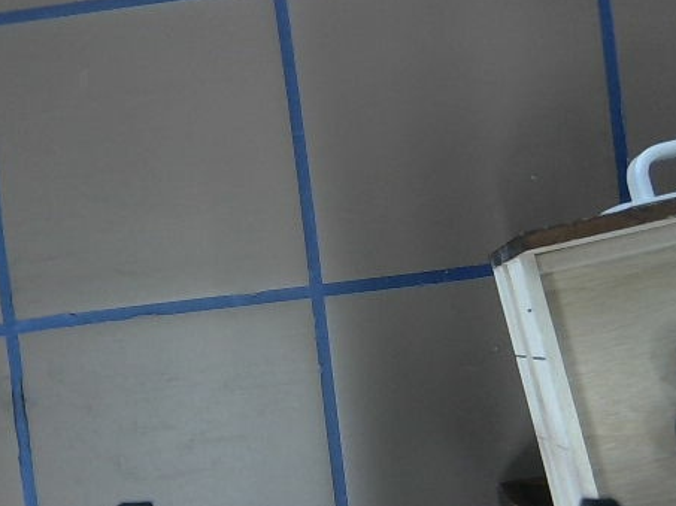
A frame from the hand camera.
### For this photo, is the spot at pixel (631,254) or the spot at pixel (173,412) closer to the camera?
the spot at pixel (631,254)

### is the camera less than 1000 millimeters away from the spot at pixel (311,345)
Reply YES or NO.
YES

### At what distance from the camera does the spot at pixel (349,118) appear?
approximately 534 millimeters

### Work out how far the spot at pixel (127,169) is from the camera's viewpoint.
approximately 532 millimeters

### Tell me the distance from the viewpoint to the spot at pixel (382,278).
approximately 533 millimeters

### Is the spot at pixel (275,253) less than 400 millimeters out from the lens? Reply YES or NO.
NO

